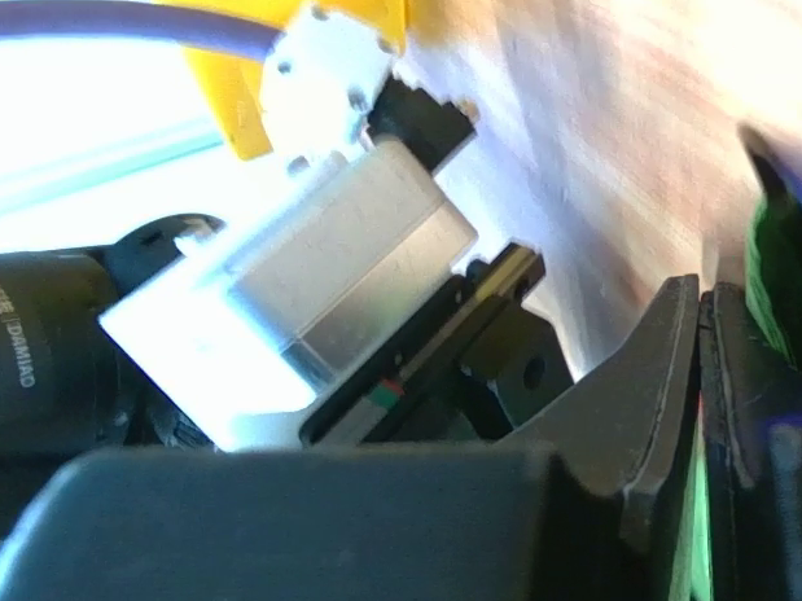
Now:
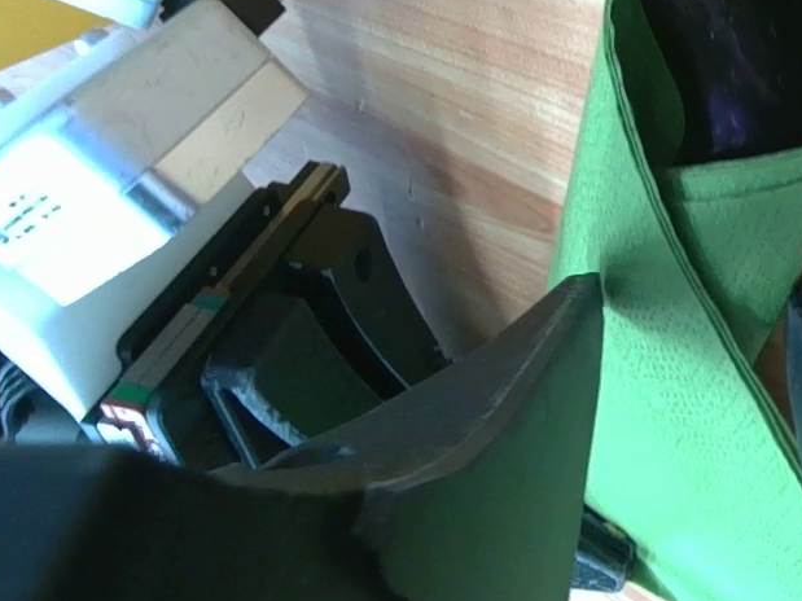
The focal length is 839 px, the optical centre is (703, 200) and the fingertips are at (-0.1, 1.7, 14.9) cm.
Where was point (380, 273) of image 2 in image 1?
[549, 378]
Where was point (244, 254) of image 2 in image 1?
[428, 344]
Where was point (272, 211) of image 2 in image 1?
[463, 298]
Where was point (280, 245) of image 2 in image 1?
[459, 344]
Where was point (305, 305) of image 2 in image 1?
[464, 418]
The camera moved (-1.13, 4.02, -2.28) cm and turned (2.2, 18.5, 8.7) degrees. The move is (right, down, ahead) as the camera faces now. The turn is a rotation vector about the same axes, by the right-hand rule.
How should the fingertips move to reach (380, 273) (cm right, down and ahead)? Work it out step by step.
Match in image 1: (549, 378)
Lens distortion: small
Corrected for the turn = (549, 378) rotated by (-2.2, -18.5, -8.7) degrees = (275, 482)
Disparity in y = 482 - 273 = 209 px
Pixels from centre = 482 - 200 = 282 px
Depth = (focal length * move down - pixels from centre * move ahead) / disparity = (839 * 4.02 - 282 * (-2.28)) / 209 = (3372.78 - (-642.96)) / 209 = 4015.74 / 209 = 19.2 cm
Right of the camera = (x - centre x) * depth / focal length = (380 - 703) * 19.2 / 839 = -7.4 cm
Down from the camera = (y - centre y) * depth / focal length = (273 - 200) * 19.2 / 839 = 1.7 cm
Offset = (right, down, depth) - fingertips = (-7.4, 1.7, 19.2) - (-0.1, 1.7, 14.9) = (-7.3, 0.0, 4.3) cm
Between the fingers? no
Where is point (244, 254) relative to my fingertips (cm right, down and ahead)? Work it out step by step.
Match in image 1: (428, 344)
Lens distortion: small
Corrected for the turn = (428, 344) rotated by (-2.2, -18.5, -8.7) degrees = (111, 477)
Disparity in y = 477 - 254 = 223 px
Pixels from centre = 477 - 200 = 277 px
Depth = (focal length * move down - pixels from centre * move ahead) / disparity = (839 * 4.02 - 277 * (-2.28)) / 223 = (3372.78 - (-631.56)) / 223 = 4004.34 / 223 = 18.0 cm
Right of the camera = (x - centre x) * depth / focal length = (244 - 703) * 18.0 / 839 = -9.8 cm
Down from the camera = (y - centre y) * depth / focal length = (254 - 200) * 18.0 / 839 = 1.2 cm
Offset = (right, down, depth) - fingertips = (-9.8, 1.2, 18.0) - (-0.1, 1.7, 14.9) = (-9.7, -0.5, 3.1) cm
Between the fingers? no
